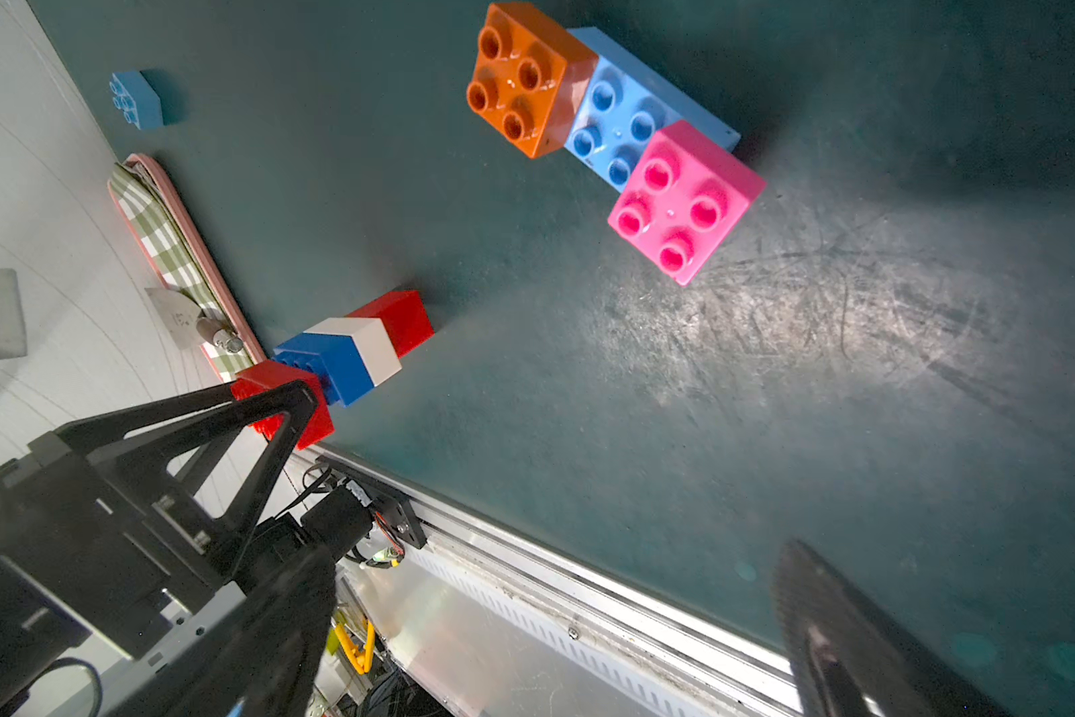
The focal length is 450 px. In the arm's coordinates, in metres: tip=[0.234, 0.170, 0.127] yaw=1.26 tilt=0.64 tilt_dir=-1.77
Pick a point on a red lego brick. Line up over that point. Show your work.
Red lego brick: at (400, 309)
Where the gripper would land: (723, 323)
Error right in the picture ≈ -0.186 m
Error up in the picture ≈ -0.047 m (measured in the arm's xy plane; from this camera angle, the point appears above the landing spot)
Picture right, in the arm's axes = (cos(yaw), sin(yaw)) = (cos(1.26), sin(1.26)) = (0.306, 0.952)
Picture up, in the arm's axes = (-sin(yaw), cos(yaw)) = (-0.952, 0.306)
Move = error right * picture right + error up * picture up = -0.186 * (0.306, 0.952) + (-0.047) * (-0.952, 0.306) = (-0.012, -0.191) m
New position = tip + move = (0.234, 0.170) + (-0.012, -0.191) = (0.222, -0.021) m
Distance to move = sqrt((-0.012)^2 + (-0.191)^2) = 0.191 m
Lined up to begin with (within 0.02 m)? 0.191 >= 0.02, so no
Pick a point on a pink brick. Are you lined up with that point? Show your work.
Pink brick: at (691, 191)
Where the gripper would land: (723, 323)
Error right in the picture ≈ -0.009 m
Error up in the picture ≈ 0.057 m
Picture right, in the arm's axes = (cos(yaw), sin(yaw)) = (cos(1.26), sin(1.26)) = (0.306, 0.952)
Picture up, in the arm's axes = (-sin(yaw), cos(yaw)) = (-0.952, 0.306)
Move = error right * picture right + error up * picture up = -0.009 * (0.306, 0.952) + 0.057 * (-0.952, 0.306) = (-0.057, 0.009) m
New position = tip + move = (0.234, 0.170) + (-0.057, 0.009) = (0.177, 0.179) m
Distance to move = sqrt((-0.057)^2 + 0.009^2) = 0.058 m
Lined up (within 0.02 m)? 0.058 >= 0.02, so no
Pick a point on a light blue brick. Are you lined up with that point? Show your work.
Light blue brick: at (633, 101)
Where the gripper would land: (723, 323)
Error right in the picture ≈ -0.038 m
Error up in the picture ≈ 0.075 m
Picture right, in the arm's axes = (cos(yaw), sin(yaw)) = (cos(1.26), sin(1.26)) = (0.306, 0.952)
Picture up, in the arm's axes = (-sin(yaw), cos(yaw)) = (-0.952, 0.306)
Move = error right * picture right + error up * picture up = -0.038 * (0.306, 0.952) + 0.075 * (-0.952, 0.306) = (-0.083, -0.013) m
New position = tip + move = (0.234, 0.170) + (-0.083, -0.013) = (0.151, 0.157) m
Distance to move = sqrt((-0.083)^2 + (-0.013)^2) = 0.084 m
Lined up (within 0.02 m)? 0.084 >= 0.02, so no
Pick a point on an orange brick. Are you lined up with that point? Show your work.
Orange brick: at (535, 65)
Where the gripper would land: (723, 323)
Error right in the picture ≈ -0.059 m
Error up in the picture ≈ 0.085 m
Picture right, in the arm's axes = (cos(yaw), sin(yaw)) = (cos(1.26), sin(1.26)) = (0.306, 0.952)
Picture up, in the arm's axes = (-sin(yaw), cos(yaw)) = (-0.952, 0.306)
Move = error right * picture right + error up * picture up = -0.059 * (0.306, 0.952) + 0.085 * (-0.952, 0.306) = (-0.099, -0.030) m
New position = tip + move = (0.234, 0.170) + (-0.099, -0.030) = (0.135, 0.140) m
Distance to move = sqrt((-0.099)^2 + (-0.030)^2) = 0.103 m
Lined up (within 0.02 m)? 0.103 >= 0.02, so no
